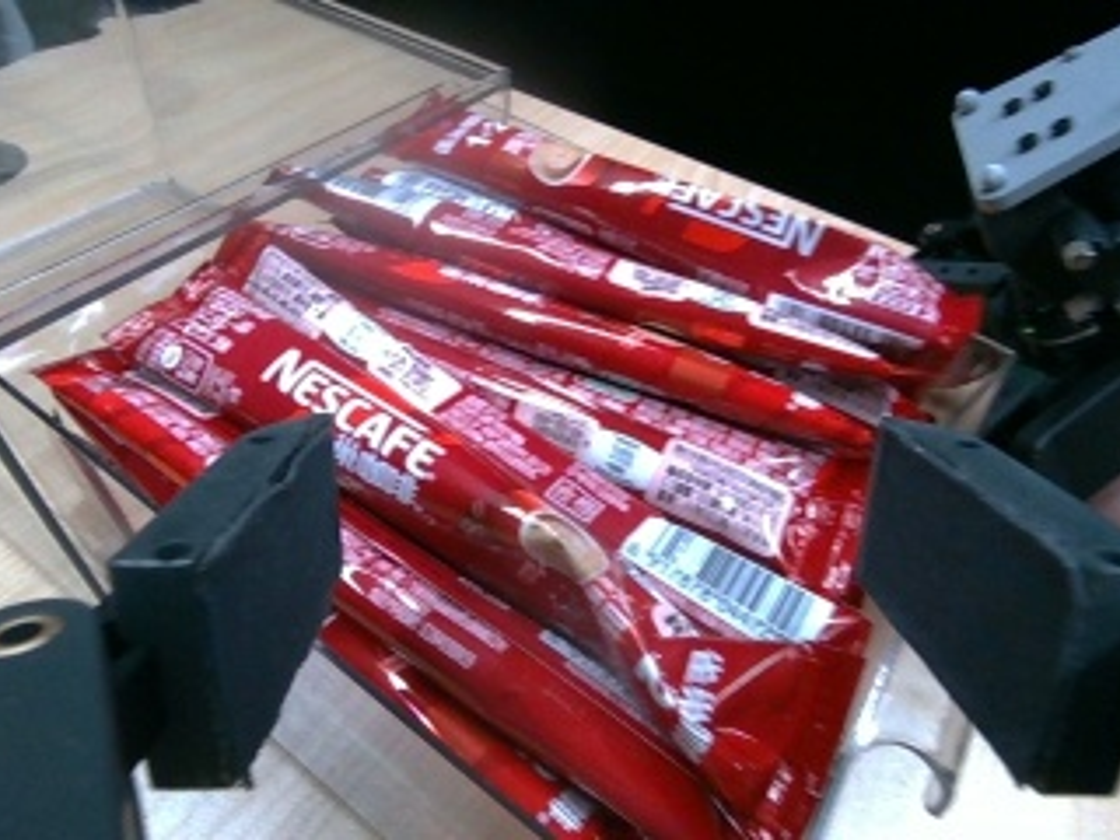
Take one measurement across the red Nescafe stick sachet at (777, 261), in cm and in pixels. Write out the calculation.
Real size ~ 13.3 cm
Endpoints: (453, 117), (965, 345)
Size in pixels = sqrt((965 - 453)**2 + (345 - 117)**2) = 560 px
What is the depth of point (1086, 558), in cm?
6.5
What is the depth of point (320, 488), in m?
0.090
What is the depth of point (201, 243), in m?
0.156
